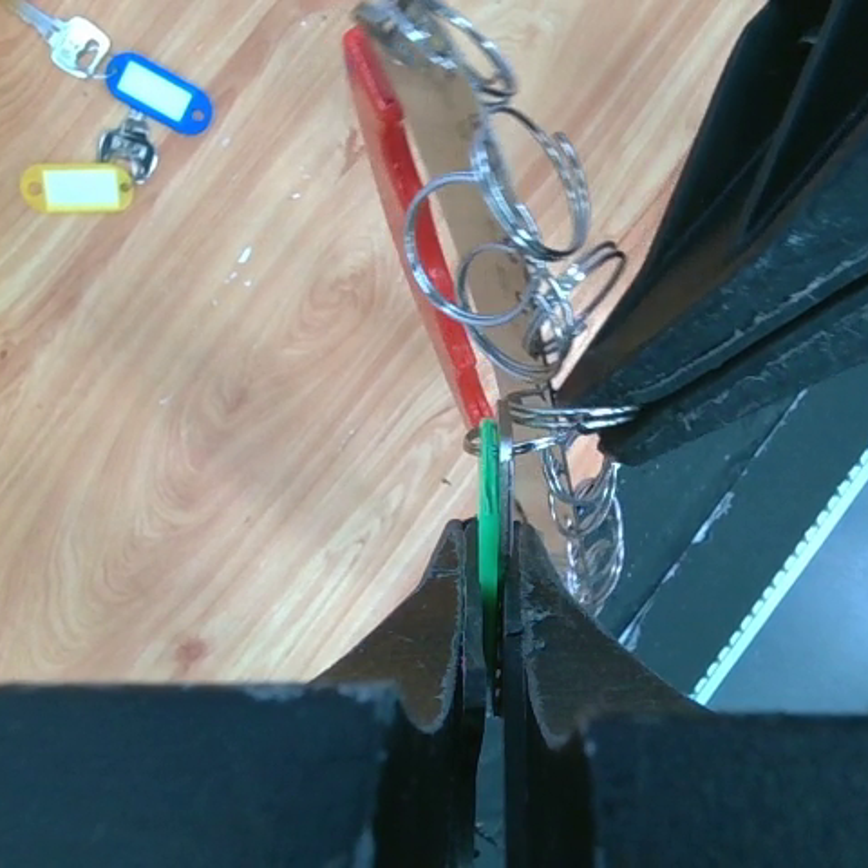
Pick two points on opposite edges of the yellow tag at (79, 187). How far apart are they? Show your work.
Actual size ≈ 5.0 cm
Opposite edges: (20, 190), (134, 185)
Size in the image = √((134 - 20)² + (190 - 185)²) = 114 px
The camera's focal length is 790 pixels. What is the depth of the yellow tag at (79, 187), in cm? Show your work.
Distance = focal length · actual size / size in the image = 790 · 5.0 / 114 = 34.6 cm
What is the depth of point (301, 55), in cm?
37.7
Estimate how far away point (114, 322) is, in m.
0.37
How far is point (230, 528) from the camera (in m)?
0.39
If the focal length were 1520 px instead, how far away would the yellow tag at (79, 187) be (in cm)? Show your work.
Distance = focal length · actual size / size in the image = 1520 · 5.0 / 114 = 66.7 cm
